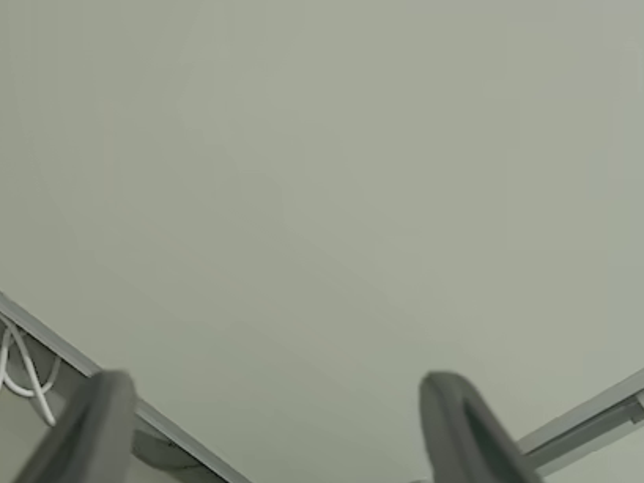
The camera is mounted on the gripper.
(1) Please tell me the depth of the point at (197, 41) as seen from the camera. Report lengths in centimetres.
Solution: I'd say 65.4 centimetres.
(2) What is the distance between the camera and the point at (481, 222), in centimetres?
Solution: It's roughly 73.9 centimetres from the lens.
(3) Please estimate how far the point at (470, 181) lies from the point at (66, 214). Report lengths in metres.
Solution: I'd say 0.377 metres.
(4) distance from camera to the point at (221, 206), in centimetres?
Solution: 72.4 centimetres.
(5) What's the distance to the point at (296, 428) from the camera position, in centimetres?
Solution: Its depth is about 85.5 centimetres.
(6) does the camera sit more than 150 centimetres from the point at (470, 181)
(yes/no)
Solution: no
